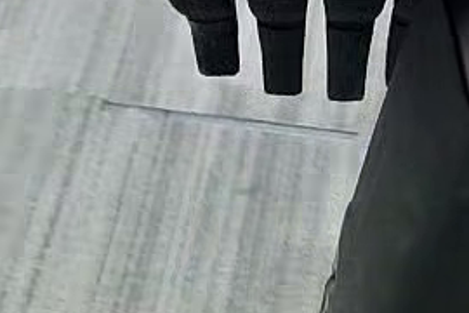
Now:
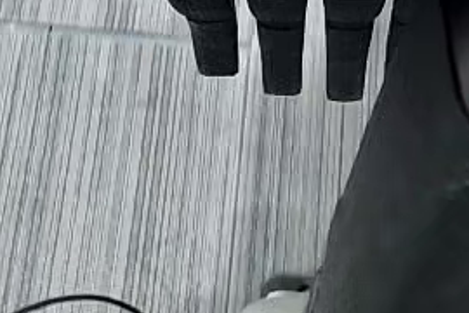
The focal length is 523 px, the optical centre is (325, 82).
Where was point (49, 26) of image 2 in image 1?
[166, 112]
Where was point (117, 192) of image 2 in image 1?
[212, 286]
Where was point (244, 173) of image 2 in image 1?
hidden
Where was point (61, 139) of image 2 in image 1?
[164, 225]
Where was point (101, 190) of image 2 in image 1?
[196, 280]
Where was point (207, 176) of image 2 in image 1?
[304, 277]
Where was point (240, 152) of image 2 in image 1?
hidden
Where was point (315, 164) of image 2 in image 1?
hidden
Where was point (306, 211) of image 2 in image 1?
out of view
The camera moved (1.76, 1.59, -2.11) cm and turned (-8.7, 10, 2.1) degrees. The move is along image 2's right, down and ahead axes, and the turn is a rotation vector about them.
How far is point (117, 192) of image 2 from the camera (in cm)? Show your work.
Match in image 1: (212, 286)
Lens distortion: small
Without the rotation = (212, 286) rotated by (8.7, -10, -2.1) degrees = (126, 213)
Parallax in y = 213 − 192 = 21 px
Pixels from centre = 213 − 82 = 131 px
Depth = (focal length × move down − pixels from centre × move ahead) ÷ parallax = (523 × 1.59 − 131 × (-2.11)) ÷ 21 = (831.57 − (-276.41)) ÷ 21 = 1107.98 ÷ 21 = 52.8 cm
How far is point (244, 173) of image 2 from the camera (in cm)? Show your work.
Match in image 1: hidden, so can't triangulate
Estimated depth ≈ 55.5 cm
